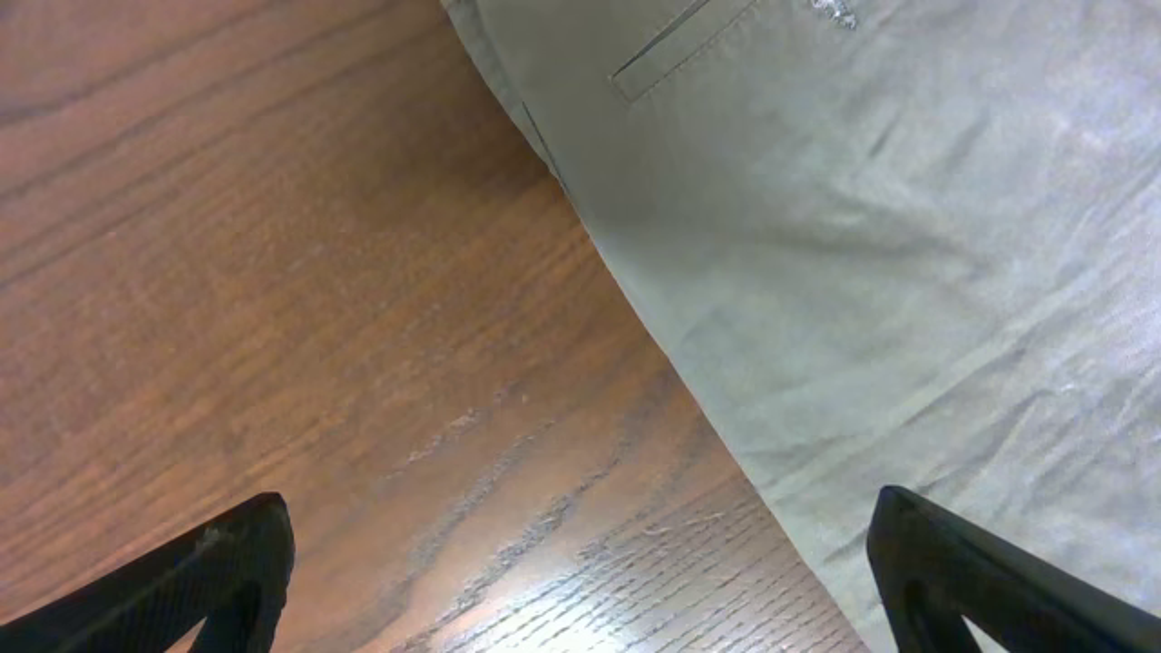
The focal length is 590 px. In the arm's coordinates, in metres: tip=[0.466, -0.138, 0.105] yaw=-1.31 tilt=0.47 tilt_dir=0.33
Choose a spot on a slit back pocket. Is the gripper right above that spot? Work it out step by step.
Slit back pocket: at (672, 44)
Where the gripper would land: (587, 437)
Error right in the picture ≈ 0.027 m
Error up in the picture ≈ 0.129 m
Picture right, in the arm's axes = (cos(yaw), sin(yaw)) = (cos(-1.31), sin(-1.31)) = (0.258, -0.966)
Picture up, in the arm's axes = (-sin(yaw), cos(yaw)) = (0.966, 0.258)
Move = error right × picture right + error up × picture up = 0.027 × (0.258, -0.966) + 0.129 × (0.966, 0.258) = (0.132, 0.007) m
New position = tip + move = (0.466, -0.138) + (0.132, 0.007) = (0.598, -0.131) m
Length of the move = √(0.132² + 0.007²) = 0.132 m
Lined up (within 0.02 m)? 0.132 ≥ 0.02, so no
